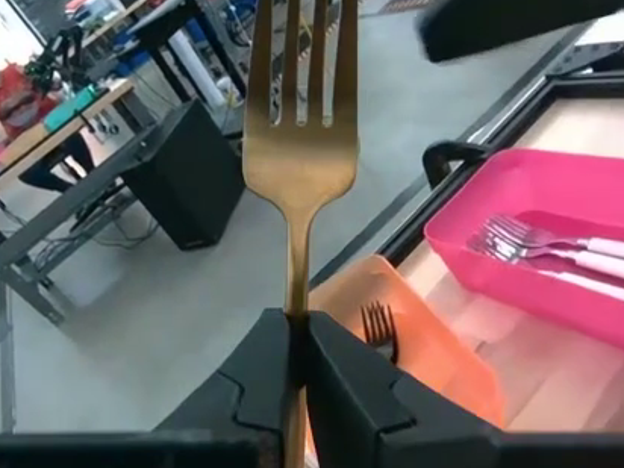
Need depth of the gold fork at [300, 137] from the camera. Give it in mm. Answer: 108mm, roughly.
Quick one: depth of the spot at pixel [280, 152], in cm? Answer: I'd estimate 10.7cm.
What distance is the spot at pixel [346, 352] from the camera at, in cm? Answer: That's 8.4cm.
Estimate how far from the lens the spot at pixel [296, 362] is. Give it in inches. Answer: It's roughly 3.4in from the lens.
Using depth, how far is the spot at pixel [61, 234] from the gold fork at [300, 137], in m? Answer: 3.281m or so.
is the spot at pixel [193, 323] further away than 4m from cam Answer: No
